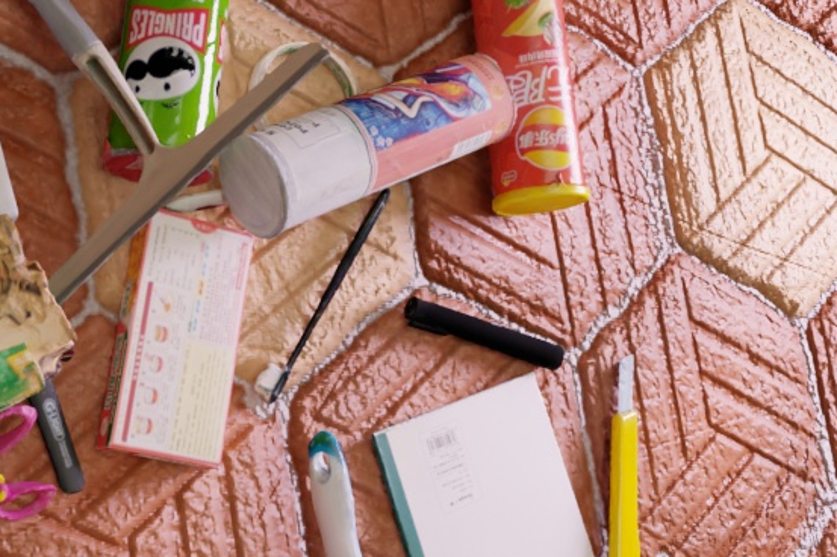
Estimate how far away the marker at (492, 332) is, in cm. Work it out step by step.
Edge pixels: (404, 308), (563, 360)
Real size across the line of sight ~ 12.1 cm
Size in pixels = sqrt((563 - 404)**2 + (360 - 308)**2) = 167 px
Focal length ~ 1390 px
Depth = focal length * real size / size in pixels = 1390 * 12.1 / 167 = 100.7 cm
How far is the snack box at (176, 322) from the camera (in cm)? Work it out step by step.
Edge pixels: (197, 218), (157, 459)
Real size across the line of sight ~ 15.7 cm
Size in pixels = sqrt((197 - 157)**2 + (459 - 218)**2) = 244 px
Depth = focal length * real size / size in pixels = 1390 * 15.7 / 244 = 89.4 cm
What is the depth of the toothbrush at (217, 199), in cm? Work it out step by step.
Edge pixels: (167, 204), (387, 192)
Real size across the line of sight ~ 15.2 cm
Size in pixels = sqrt((387 - 167)**2 + (204 - 192)**2) = 220 px
Depth = focal length * real size / size in pixels = 1390 * 15.2 / 220 = 96.0 cm
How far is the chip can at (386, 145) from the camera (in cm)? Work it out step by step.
Edge pixels: (225, 201), (506, 83)
Real size across the line of sight ~ 20.9 cm
Size in pixels = sqrt((506 - 225)**2 + (201 - 83)**2) = 305 px
Depth = focal length * real size / size in pixels = 1390 * 20.9 / 305 = 95.2 cm
